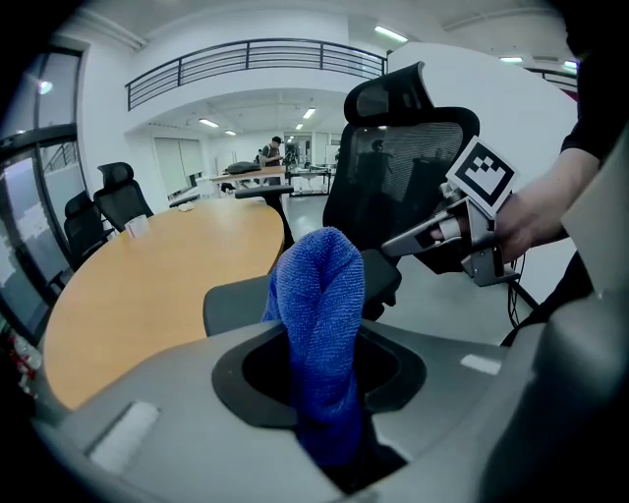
Query: Pick the farther one: the armrest @ <231, 303> or the spot at pixel <247, 170>. Reply in plain English.
Result: Between the spot at pixel <247, 170> and the armrest @ <231, 303>, the one that lies farther from the camera is the spot at pixel <247, 170>.
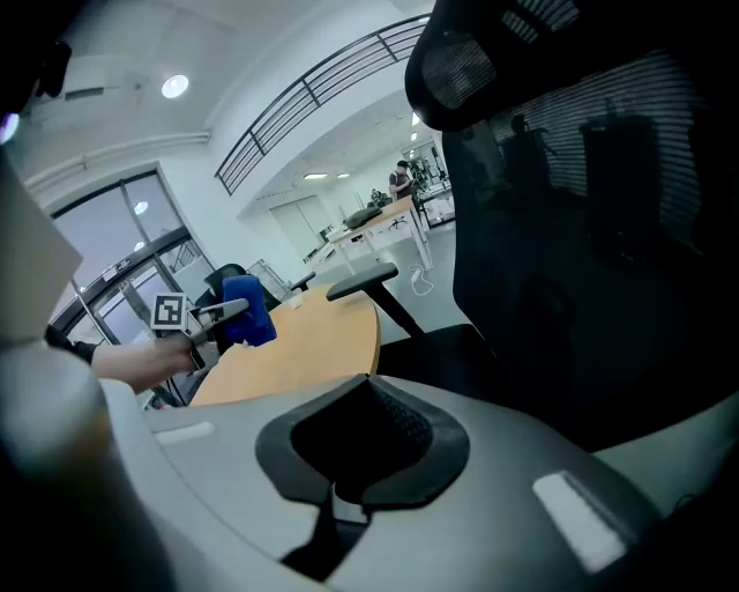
Query: Pick the farther one: the armrest @ <361, 276> or the cloth @ <244, 324>. Reply in plain English.
Result: Between the cloth @ <244, 324> and the armrest @ <361, 276>, the one that lies farther from the camera is the armrest.
